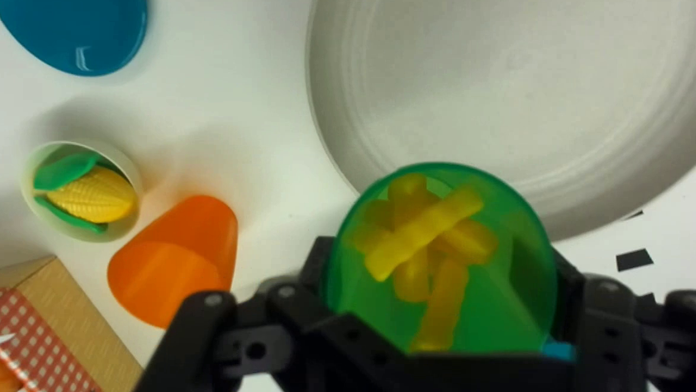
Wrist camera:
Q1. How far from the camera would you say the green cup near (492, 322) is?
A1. 151 millimetres

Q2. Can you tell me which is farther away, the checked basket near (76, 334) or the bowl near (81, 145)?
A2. the checked basket

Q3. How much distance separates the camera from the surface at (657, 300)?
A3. 370 millimetres

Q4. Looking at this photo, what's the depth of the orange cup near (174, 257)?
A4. 273 millimetres

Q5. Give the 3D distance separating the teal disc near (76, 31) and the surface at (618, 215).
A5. 364 millimetres

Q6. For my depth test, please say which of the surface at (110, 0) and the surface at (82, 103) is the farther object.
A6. the surface at (82, 103)

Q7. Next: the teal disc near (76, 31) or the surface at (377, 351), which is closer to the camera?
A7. the surface at (377, 351)

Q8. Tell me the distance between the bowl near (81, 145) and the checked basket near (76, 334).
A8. 181 millimetres

